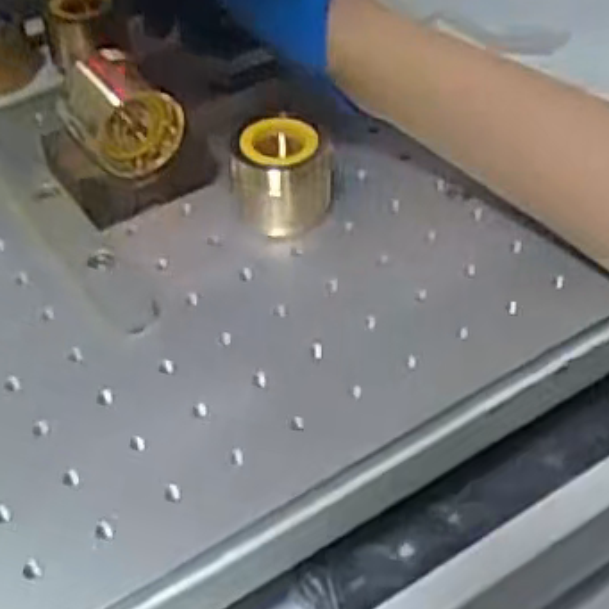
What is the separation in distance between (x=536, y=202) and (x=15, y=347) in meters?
0.215

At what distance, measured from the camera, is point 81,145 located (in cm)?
42.0

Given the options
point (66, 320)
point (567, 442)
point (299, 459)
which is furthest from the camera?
point (567, 442)

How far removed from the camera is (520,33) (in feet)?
1.739

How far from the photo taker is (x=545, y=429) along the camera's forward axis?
1.422 ft

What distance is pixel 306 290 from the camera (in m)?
0.408

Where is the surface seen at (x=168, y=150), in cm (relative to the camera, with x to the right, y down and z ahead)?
(-5.7, -6.4, 43.1)

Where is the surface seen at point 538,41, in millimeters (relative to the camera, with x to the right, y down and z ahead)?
(121, -135, 528)

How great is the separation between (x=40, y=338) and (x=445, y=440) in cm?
15.7

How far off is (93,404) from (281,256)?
10.3cm

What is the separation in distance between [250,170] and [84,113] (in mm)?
73

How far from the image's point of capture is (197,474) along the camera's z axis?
1.146 feet

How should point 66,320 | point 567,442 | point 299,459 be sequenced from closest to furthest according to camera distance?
point 299,459 → point 66,320 → point 567,442

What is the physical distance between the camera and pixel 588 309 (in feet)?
1.306

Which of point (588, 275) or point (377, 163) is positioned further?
point (377, 163)

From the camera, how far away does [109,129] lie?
41.6 centimetres

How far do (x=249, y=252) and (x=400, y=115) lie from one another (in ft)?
0.291

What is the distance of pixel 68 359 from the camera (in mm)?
385

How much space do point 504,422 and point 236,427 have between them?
10.2cm

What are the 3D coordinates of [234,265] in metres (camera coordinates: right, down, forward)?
(-0.028, -0.016, 0.420)

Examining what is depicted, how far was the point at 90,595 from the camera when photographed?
1.051ft

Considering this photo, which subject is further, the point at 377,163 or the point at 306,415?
the point at 377,163
